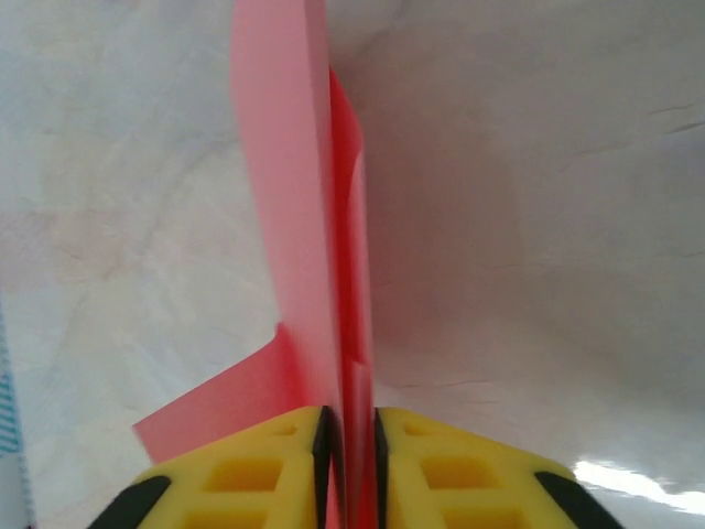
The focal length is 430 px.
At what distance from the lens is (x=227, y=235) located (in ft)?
0.619

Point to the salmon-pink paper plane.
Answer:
(303, 220)

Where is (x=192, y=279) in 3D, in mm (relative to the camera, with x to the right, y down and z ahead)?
(-75, 7, 210)

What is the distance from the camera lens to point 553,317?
0.370ft

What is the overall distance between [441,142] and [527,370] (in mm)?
69

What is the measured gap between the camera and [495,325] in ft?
0.402

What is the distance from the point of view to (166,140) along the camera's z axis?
20.7cm

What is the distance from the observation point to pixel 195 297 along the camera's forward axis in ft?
0.689

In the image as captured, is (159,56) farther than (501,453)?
Yes

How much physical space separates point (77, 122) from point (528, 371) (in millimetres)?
282

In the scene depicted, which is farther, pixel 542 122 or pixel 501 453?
pixel 542 122

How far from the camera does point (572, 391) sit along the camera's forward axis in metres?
0.112

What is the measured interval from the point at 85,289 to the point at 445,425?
11.20 inches

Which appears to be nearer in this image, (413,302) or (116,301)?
(413,302)

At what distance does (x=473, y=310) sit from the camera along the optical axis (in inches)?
4.95

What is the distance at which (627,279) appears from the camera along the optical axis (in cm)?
10.2

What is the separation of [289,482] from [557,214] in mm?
89

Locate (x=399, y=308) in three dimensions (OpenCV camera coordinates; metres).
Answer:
(0.017, 0.014, 0.141)
